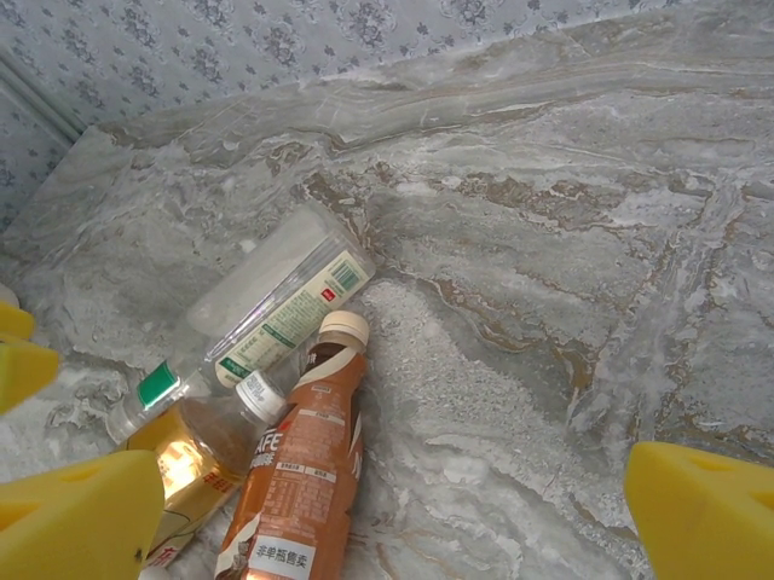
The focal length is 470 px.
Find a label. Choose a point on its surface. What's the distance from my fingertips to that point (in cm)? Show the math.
Where the fingertips would meet: pixel (393, 469), depth ~ 9.3 cm
Label: pixel (299, 314), depth ~ 32.5 cm
Ahead = object depth - fingertip depth = 32.5 - 9.3 = 23.2 cm
Right of the fingertips ~ -6.2 cm
Down from the fingertips ~ -1.9 cm
Distance = sqrt(ahead**2 + right**2 + down**2) = sqrt(23.2**2 + (-6.2)**2 + (-1.9)**2) = 24.1 cm
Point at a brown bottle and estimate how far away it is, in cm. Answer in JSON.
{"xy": [288, 528], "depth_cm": 21.0}
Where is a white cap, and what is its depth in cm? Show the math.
Position in the image: (342, 320)
Opposite edges: (323, 319), (367, 331)
Span in pixels = sqrt((367 - 323)**2 + (331 - 319)**2) = 46 px
True span ~ 3.0 cm
Distance from the camera = focal length * true span / span in pixels = 470 * 3.0 / 46 = 30.7 cm
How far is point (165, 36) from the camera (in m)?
0.583
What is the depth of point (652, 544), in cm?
8.6
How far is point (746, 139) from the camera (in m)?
0.310
